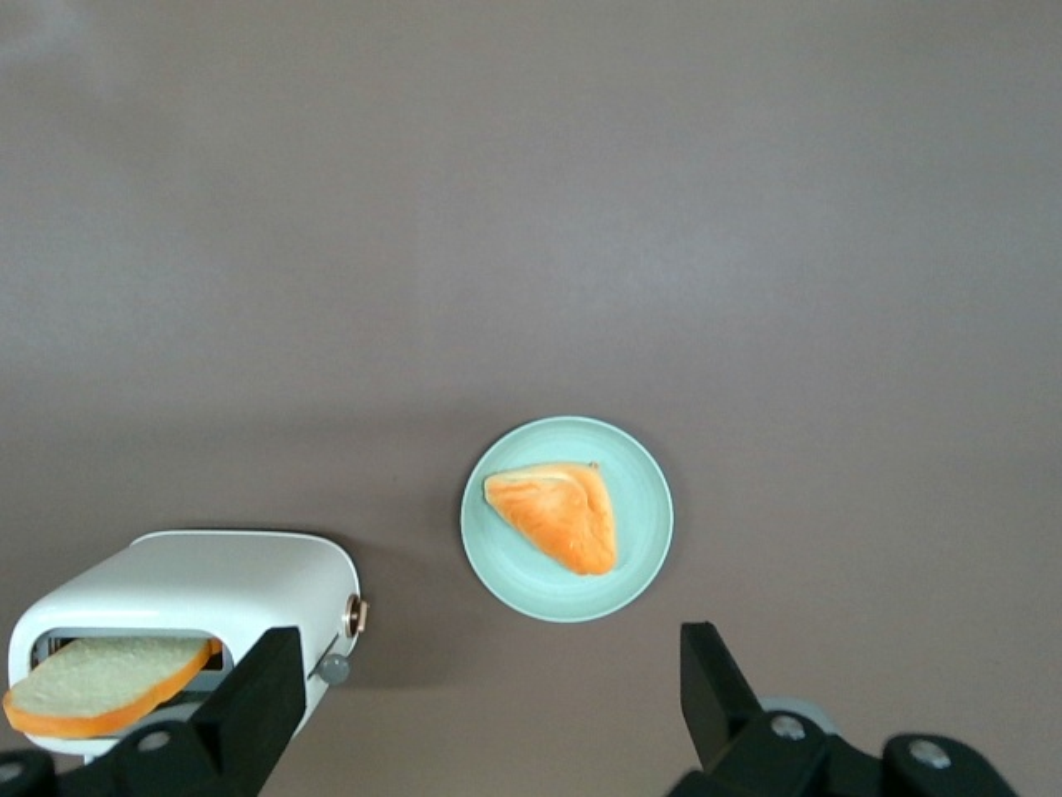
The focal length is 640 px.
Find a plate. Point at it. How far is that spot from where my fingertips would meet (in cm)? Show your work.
Where the fingertips would meet: pixel (498, 620), depth ≈ 15.5 cm
Plate: pixel (525, 580), depth ≈ 62.9 cm
Ahead = object depth − fingertip depth = 62.9 − 15.5 = 47.4 cm
Right of the fingertips ≈ -0.3 cm
Down from the fingertips ≈ 12.4 cm
Straight-line distance = √(ahead² + right² + down²) = √(47.4² + (-0.3)² + 12.4²) = 49.0 cm
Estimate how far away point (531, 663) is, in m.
0.647
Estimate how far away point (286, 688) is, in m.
0.130
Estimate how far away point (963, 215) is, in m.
0.598
